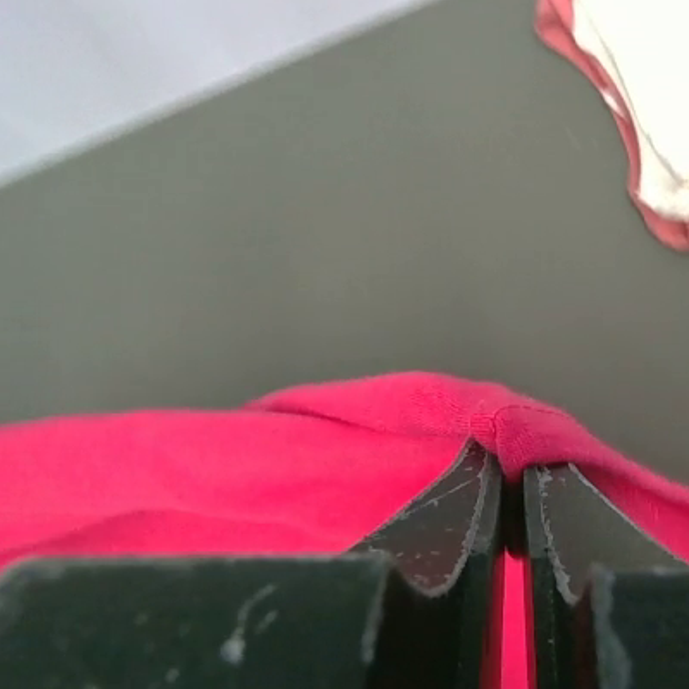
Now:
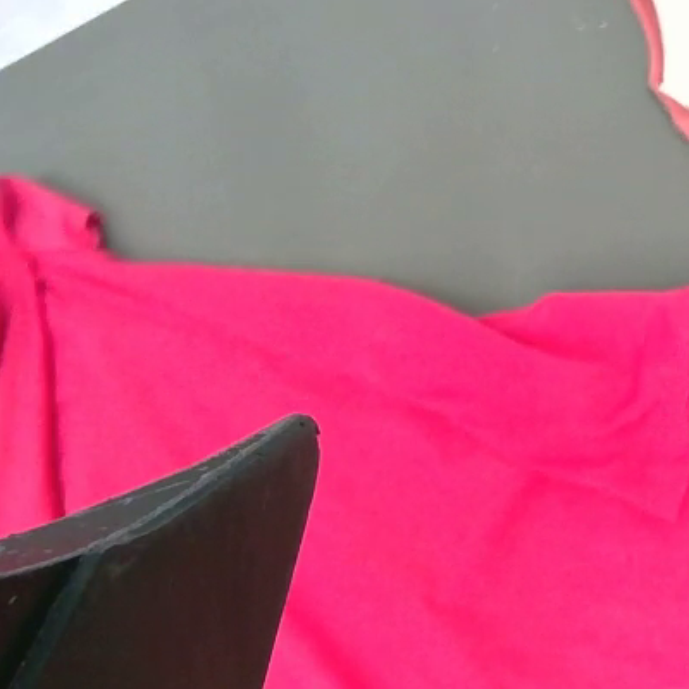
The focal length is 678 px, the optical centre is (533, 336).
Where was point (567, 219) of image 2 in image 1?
[556, 297]
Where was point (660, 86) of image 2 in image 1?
[637, 194]
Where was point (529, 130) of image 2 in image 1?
[529, 223]
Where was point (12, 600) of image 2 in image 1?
on the gripper
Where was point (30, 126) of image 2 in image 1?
[104, 193]
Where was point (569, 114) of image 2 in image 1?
[562, 212]
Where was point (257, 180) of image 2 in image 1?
[297, 249]
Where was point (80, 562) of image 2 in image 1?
on the gripper
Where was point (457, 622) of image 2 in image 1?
hidden
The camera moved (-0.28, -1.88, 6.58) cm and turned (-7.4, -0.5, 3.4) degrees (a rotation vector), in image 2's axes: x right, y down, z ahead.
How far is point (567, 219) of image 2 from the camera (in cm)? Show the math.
Same point in image 1: (556, 297)
Lens distortion: small
Without the rotation = (556, 297) rotated by (7.4, 0.5, -3.4) degrees = (557, 207)
Parallax in y = 207 - 219 = -12 px
Pixels from centre = 207 - 336 = -129 px
Depth = (focal length * move down - pixels from centre * move ahead) / parallax = (678 * (-1.88) - (-129) * 6.58) / (-12) = (-1274.64 - (-848.82)) / (-12) = -425.82 / (-12) = 35.5 cm
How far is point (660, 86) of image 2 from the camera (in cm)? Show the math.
Same point in image 1: (637, 194)
Lens distortion: small
Without the rotation = (637, 194) rotated by (7.4, 0.5, -3.4) degrees = (635, 93)
Parallax in x = 635 - 660 = -25 px
Pixels from centre = 635 - 533 = 102 px
Depth = (focal length * move right - pixels from centre * move ahead) / parallax = (678 * (-0.28) - 102 * 6.58) / (-25) = (-189.84 - 671.16) / (-25) = -861 / (-25) = 34.4 cm
